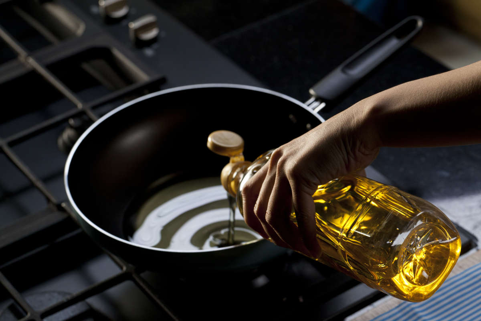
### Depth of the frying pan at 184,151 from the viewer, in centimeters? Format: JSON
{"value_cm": 93.3}

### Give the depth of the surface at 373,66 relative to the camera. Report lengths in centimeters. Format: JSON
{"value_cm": 87.6}

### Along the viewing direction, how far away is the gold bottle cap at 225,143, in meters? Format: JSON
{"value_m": 0.774}

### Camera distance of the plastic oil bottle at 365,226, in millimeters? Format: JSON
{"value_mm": 671}

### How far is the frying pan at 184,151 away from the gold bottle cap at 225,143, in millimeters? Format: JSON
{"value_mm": 168}

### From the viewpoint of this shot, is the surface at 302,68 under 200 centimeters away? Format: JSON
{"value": true}

